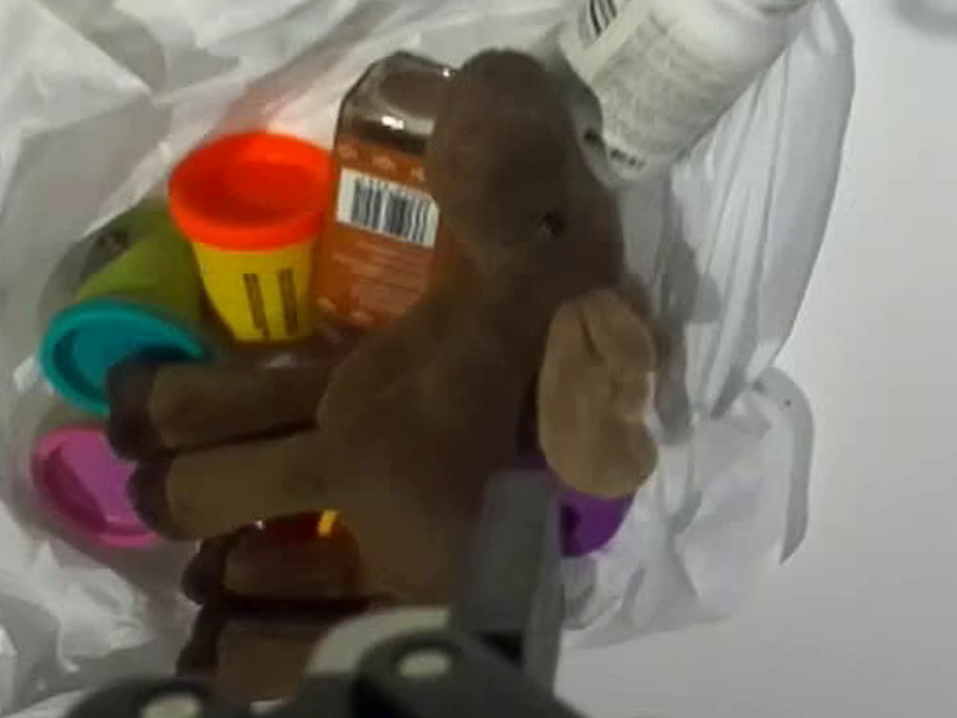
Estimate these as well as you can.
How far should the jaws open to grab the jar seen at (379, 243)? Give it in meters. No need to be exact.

0.03 meters

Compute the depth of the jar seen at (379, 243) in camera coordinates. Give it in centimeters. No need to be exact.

42 centimeters

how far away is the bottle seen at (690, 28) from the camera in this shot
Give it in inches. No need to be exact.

15 inches

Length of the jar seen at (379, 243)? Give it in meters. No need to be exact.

0.08 meters

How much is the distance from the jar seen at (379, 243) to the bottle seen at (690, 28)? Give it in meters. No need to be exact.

0.12 meters

